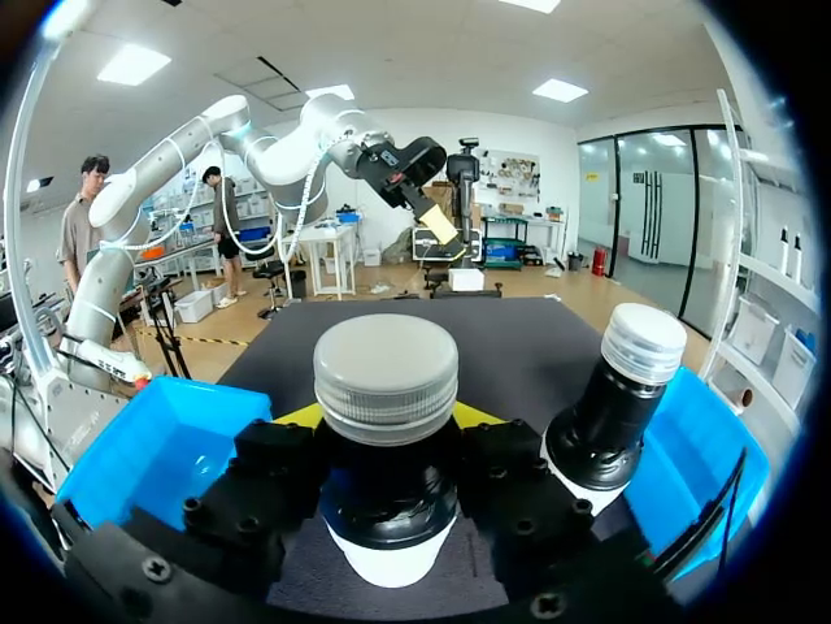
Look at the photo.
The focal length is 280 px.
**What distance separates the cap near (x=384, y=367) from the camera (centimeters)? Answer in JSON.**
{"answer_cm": 7.7}

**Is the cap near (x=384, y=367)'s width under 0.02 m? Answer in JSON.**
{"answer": false}

